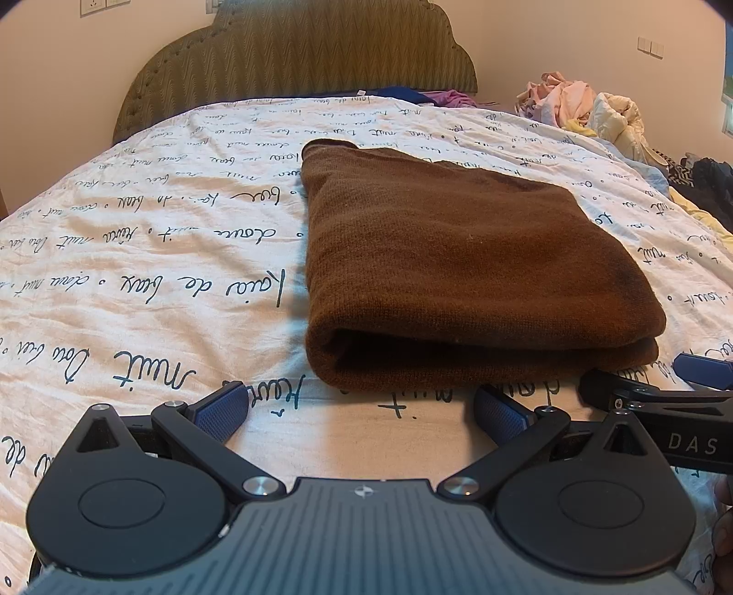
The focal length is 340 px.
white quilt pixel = (137, 256)
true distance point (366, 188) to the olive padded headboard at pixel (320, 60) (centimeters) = 125.9
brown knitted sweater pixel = (463, 270)
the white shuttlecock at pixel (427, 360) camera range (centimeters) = Can't see any white shuttlecock
